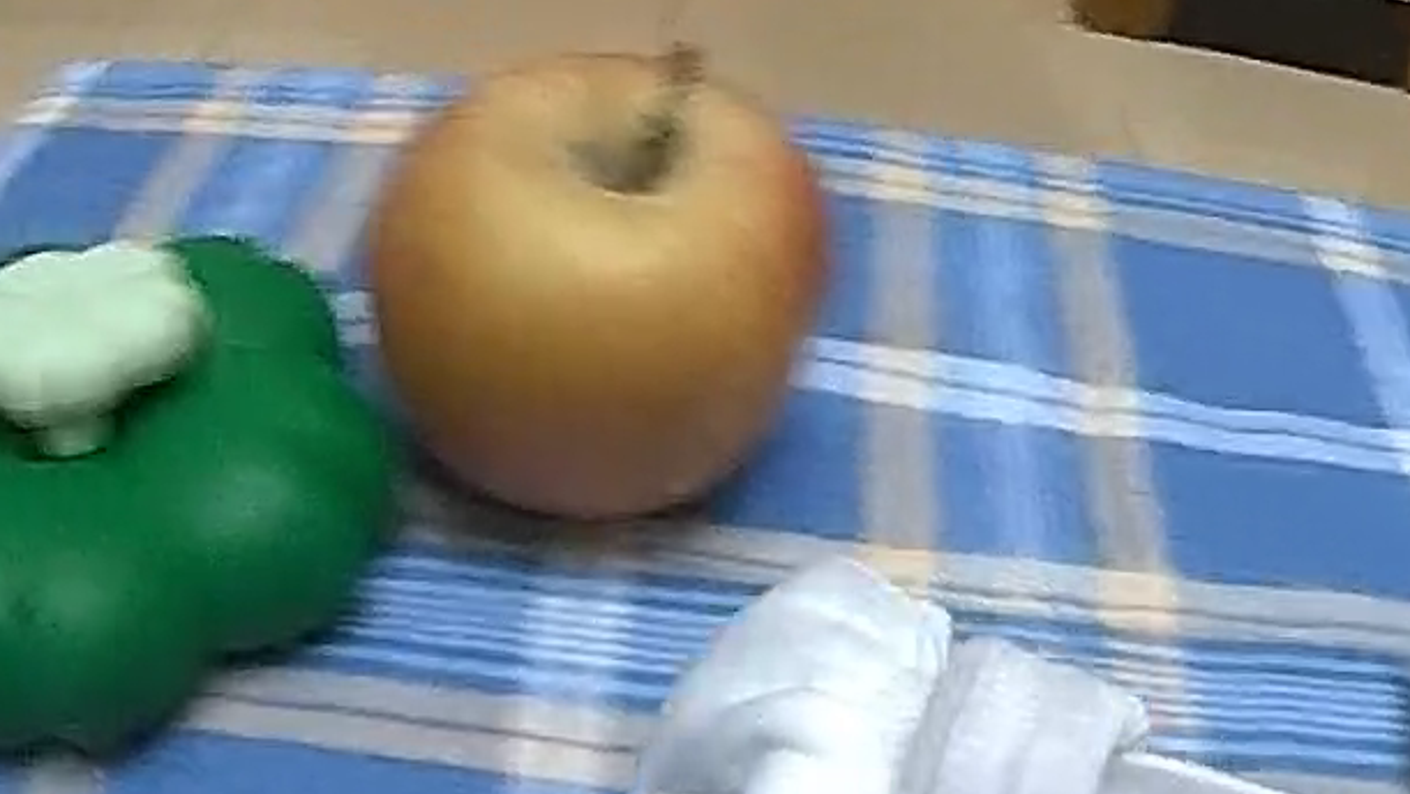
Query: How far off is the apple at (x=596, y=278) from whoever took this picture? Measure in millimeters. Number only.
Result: 180
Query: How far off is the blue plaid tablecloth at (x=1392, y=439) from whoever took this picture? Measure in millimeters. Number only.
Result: 268
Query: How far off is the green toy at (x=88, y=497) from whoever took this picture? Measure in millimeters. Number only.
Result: 165
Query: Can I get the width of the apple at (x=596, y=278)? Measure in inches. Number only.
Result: 2.5
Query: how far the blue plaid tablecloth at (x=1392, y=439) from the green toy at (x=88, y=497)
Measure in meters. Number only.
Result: 0.228
